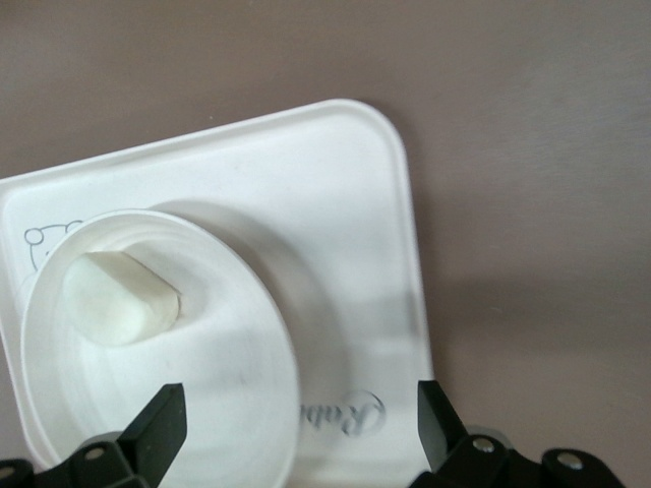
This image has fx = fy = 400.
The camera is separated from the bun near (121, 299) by 227 millimeters.
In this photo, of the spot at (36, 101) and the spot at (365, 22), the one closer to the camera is the spot at (365, 22).
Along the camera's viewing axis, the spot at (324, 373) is 232 millimeters out.
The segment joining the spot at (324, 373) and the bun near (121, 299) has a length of 126 millimeters.
